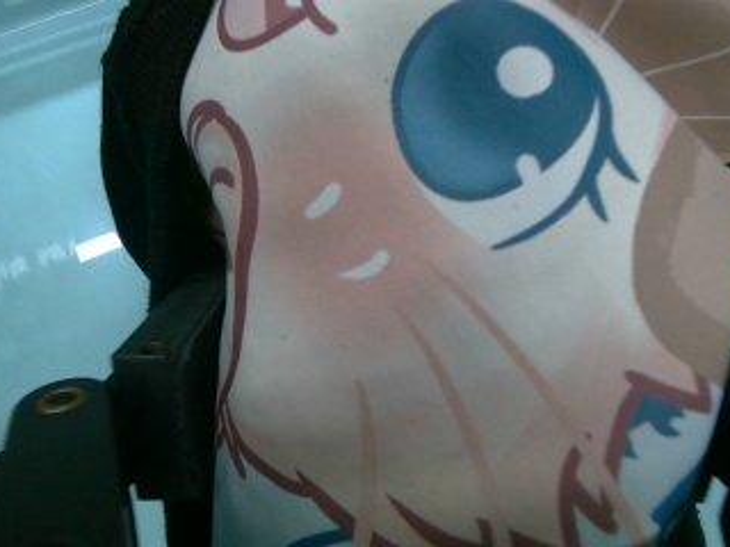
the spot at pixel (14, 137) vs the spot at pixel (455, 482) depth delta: 101 millimeters.
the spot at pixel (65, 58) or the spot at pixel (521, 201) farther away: The spot at pixel (65, 58).
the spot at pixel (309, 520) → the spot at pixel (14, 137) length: 153 millimeters.
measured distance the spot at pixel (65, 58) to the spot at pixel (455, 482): 170 millimeters.
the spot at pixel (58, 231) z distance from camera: 140 millimeters.
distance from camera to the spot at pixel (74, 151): 146 millimeters.
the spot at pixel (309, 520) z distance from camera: 49 millimeters.
